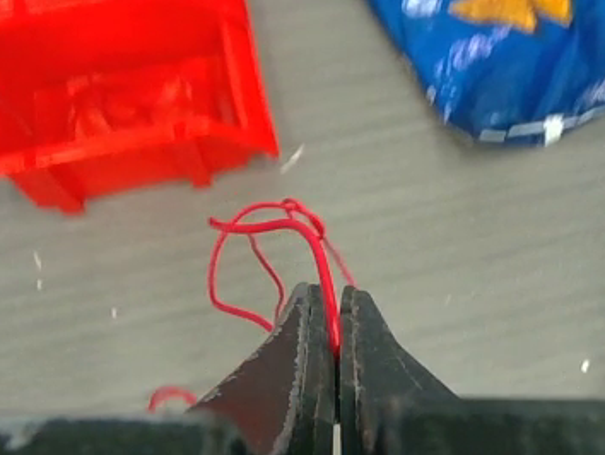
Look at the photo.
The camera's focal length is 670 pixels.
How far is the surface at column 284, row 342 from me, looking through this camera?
~111 mm
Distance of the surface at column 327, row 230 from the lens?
~458 mm
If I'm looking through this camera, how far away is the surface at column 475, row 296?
~434 mm
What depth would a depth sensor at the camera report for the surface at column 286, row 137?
~485 mm
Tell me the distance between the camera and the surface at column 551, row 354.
~417 mm
